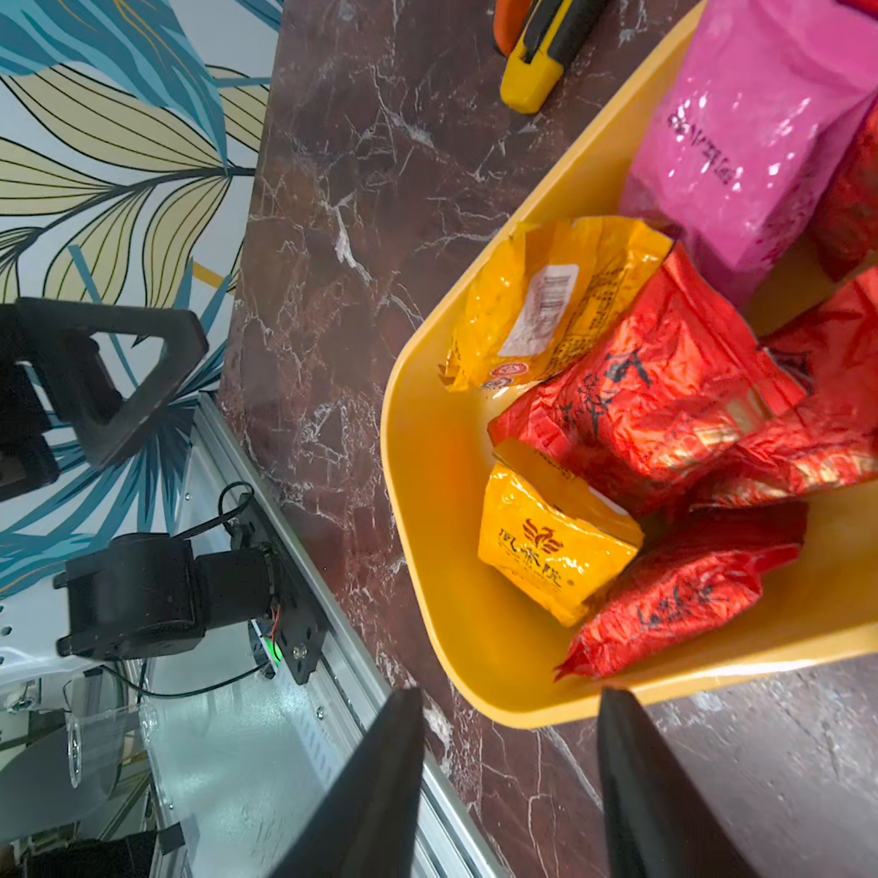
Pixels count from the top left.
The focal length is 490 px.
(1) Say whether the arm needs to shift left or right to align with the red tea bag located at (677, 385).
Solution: right
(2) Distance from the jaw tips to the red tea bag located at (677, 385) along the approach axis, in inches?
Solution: 3.3
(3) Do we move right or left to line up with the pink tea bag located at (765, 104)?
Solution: right
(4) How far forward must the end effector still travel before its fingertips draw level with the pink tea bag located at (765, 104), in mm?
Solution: 78
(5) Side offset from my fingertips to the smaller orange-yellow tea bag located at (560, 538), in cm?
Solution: 1.8 to the right
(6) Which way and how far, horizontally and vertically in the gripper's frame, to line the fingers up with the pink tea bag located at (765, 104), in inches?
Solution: 2.4 to the right, 4.0 up
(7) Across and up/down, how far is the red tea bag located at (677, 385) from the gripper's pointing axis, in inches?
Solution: 2.1 to the right, 1.2 up
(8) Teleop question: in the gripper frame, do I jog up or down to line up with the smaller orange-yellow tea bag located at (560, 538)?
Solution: down
